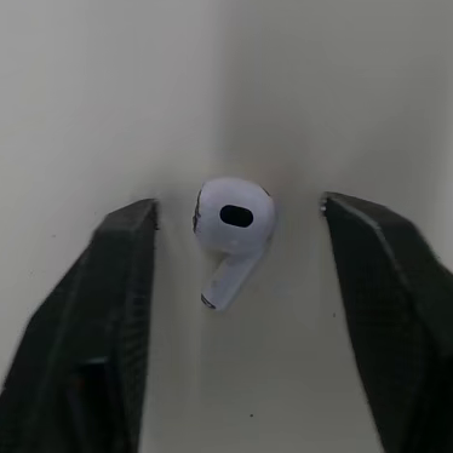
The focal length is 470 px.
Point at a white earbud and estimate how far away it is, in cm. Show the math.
Pixel: (231, 223)
Endpoints: (214, 307), (243, 180)
Size in the image = √((243 − 214)² + (307 − 180)²) = 130 px
Physical size ≈ 2.9 cm
Depth = focal length × physical size ÷ size in the image = 470 × 2.9 ÷ 130 = 10.5 cm
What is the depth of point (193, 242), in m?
0.103
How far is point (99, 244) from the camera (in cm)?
7.7
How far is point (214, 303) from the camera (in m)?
0.103
